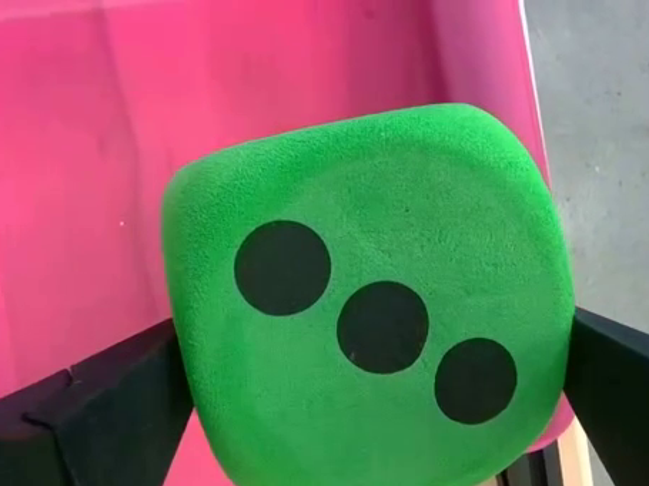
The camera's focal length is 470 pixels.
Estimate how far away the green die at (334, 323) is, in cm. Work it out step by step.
True size: about 7.4 cm
Edge pixels: (183, 355), (569, 275)
Size in the image = sqrt((569 - 183)^2 + (355 - 275)^2) = 394 px
Depth = focal length * true size / size in the image = 470 * 7.4 / 394 = 8.8 cm
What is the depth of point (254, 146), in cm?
8.3
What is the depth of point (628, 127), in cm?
108.5
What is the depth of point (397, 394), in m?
0.089
